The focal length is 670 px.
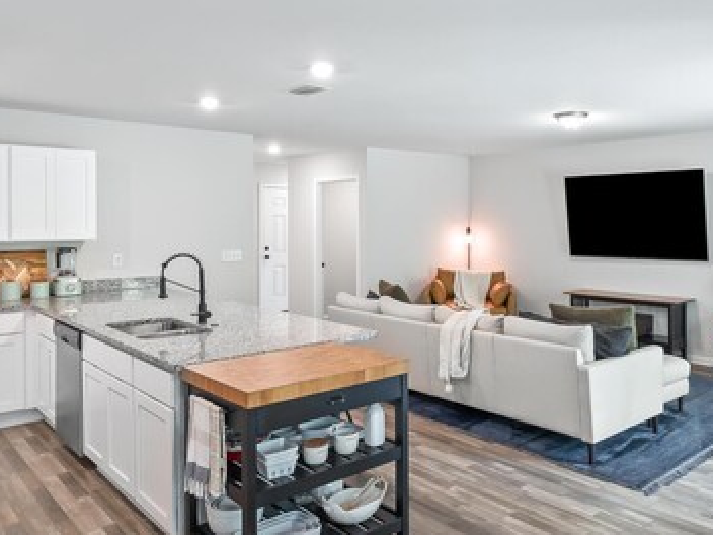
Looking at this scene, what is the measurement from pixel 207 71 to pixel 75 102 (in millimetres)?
1471

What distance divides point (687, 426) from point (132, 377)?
3696mm

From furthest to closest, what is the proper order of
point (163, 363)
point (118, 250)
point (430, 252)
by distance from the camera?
1. point (430, 252)
2. point (118, 250)
3. point (163, 363)

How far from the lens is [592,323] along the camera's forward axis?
4.41 meters

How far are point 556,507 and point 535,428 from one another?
4.13 feet

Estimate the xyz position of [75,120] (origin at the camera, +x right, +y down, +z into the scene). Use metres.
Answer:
(-2.24, -1.18, 5.58)

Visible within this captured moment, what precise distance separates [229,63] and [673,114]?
12.1ft

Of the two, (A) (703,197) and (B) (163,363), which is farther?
(A) (703,197)

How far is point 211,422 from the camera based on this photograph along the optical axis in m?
2.53

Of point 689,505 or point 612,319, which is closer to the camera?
point 689,505

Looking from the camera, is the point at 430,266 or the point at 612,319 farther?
the point at 430,266

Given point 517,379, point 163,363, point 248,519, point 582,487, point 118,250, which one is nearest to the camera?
point 248,519

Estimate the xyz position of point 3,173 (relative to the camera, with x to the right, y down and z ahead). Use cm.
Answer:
(-250, -66, 495)

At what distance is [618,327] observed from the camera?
4235 millimetres

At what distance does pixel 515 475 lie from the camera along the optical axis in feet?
12.4

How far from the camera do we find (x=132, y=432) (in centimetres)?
323

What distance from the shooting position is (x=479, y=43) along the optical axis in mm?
3392

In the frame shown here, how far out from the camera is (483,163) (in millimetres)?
8618

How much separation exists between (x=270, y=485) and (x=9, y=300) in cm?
340

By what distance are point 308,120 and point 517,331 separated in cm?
267

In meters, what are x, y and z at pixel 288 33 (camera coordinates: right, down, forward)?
(-0.32, -1.12, 3.27)

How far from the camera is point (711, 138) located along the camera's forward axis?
6.35 m

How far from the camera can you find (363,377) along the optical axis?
273 centimetres
